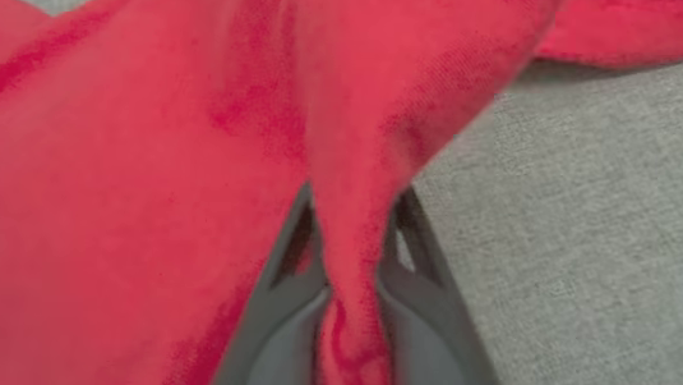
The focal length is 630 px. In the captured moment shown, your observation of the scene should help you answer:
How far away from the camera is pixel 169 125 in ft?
0.492

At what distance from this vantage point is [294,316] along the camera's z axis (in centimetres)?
7.6

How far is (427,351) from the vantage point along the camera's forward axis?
0.071 m

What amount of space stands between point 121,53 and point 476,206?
106mm

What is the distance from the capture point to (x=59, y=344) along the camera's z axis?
133 mm

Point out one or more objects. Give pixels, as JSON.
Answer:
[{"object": "red cloth", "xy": [230, 195]}]

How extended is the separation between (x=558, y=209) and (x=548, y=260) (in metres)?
0.016

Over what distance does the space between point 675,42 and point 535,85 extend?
0.045 meters

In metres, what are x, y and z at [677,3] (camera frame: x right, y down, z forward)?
(0.105, -0.059, 0.193)

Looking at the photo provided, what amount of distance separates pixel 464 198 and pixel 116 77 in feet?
0.330

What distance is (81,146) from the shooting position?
0.149 m

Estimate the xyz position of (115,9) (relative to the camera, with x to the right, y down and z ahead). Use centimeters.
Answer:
(-6.5, -5.2, 17.5)

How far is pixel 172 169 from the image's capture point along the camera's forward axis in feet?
0.477

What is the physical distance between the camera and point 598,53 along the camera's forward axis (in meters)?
0.189

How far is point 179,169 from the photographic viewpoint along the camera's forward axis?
145 millimetres
